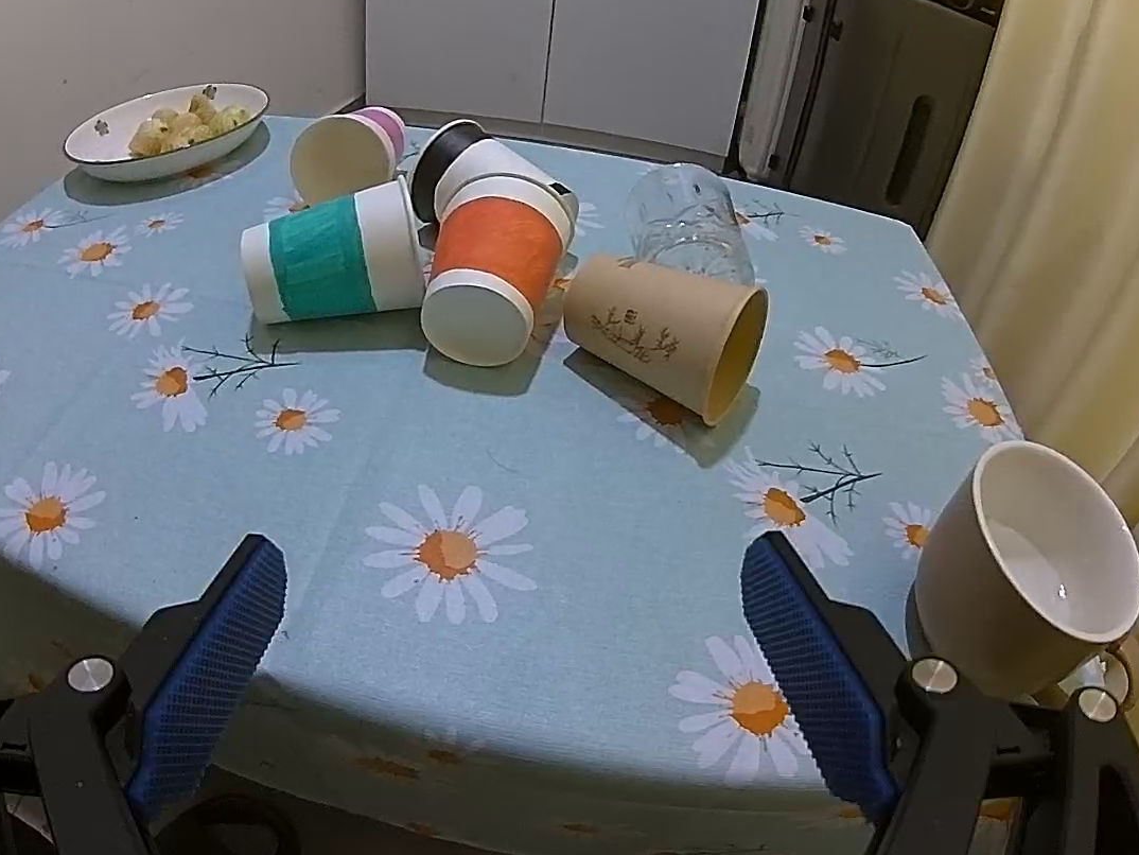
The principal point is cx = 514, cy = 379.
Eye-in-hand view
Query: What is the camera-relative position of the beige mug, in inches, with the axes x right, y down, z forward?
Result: 6.6, 2.5, 6.8
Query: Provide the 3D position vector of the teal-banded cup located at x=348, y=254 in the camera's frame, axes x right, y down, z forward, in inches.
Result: -3.2, -2.3, 12.5
